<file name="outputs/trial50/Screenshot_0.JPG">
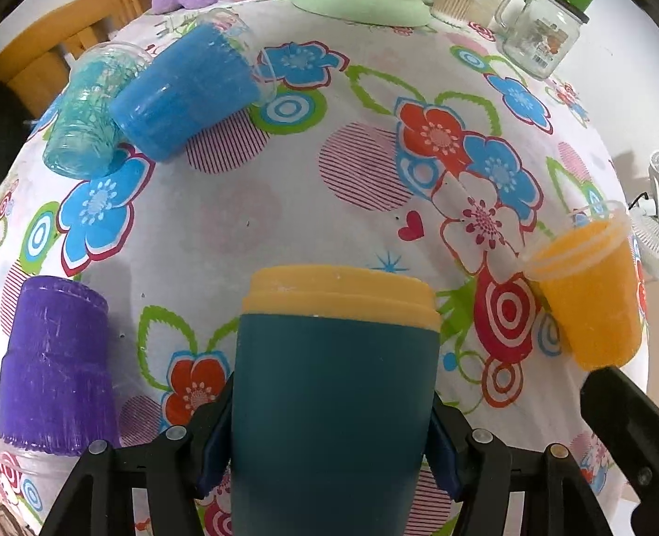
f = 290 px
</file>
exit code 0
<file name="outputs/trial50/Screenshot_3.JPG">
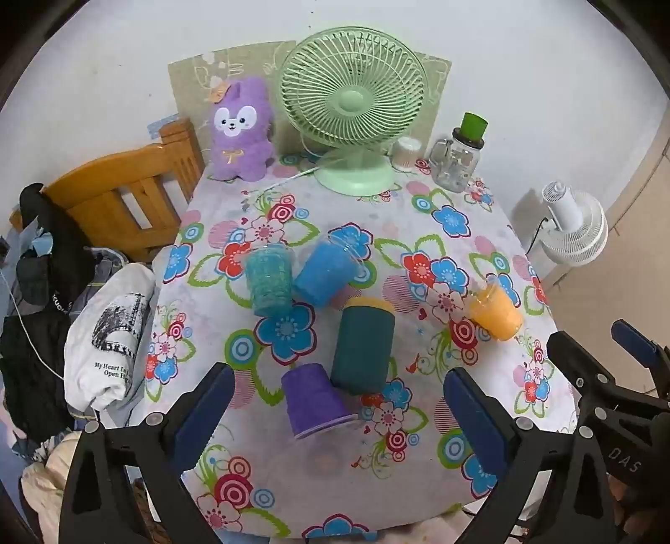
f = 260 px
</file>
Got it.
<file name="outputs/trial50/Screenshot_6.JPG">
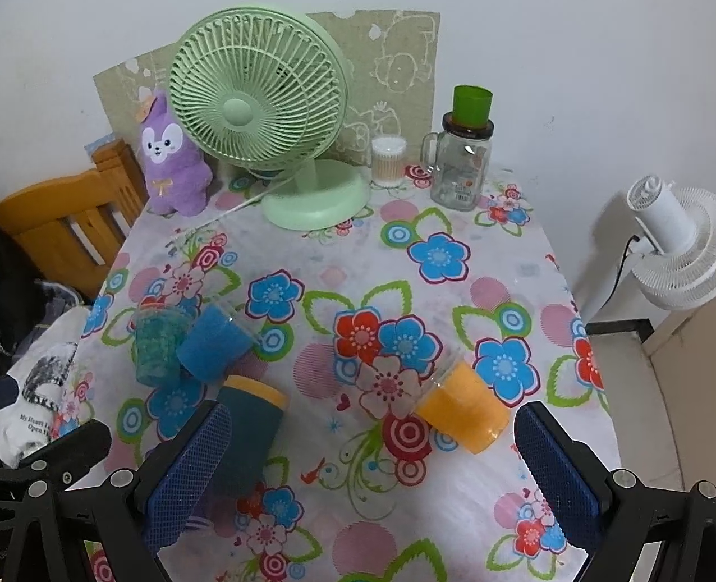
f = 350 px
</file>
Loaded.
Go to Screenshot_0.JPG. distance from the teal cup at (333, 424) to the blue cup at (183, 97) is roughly six inches
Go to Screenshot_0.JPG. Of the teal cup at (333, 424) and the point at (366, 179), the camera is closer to the teal cup at (333, 424).
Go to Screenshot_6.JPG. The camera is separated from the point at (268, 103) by twelve inches.
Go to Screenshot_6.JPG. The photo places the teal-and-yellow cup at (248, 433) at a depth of eleven inches.
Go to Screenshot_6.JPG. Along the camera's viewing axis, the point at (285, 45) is ten inches out.
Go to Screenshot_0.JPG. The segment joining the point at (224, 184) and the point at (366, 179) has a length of three inches.
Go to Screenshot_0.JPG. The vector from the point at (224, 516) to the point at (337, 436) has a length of four inches.
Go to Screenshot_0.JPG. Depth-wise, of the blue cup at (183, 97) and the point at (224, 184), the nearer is the blue cup at (183, 97).
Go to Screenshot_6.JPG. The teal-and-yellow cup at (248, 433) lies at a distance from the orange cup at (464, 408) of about seven inches.
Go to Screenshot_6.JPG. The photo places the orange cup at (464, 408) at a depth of eleven inches.
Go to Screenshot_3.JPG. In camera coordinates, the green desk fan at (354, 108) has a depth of eleven inches.
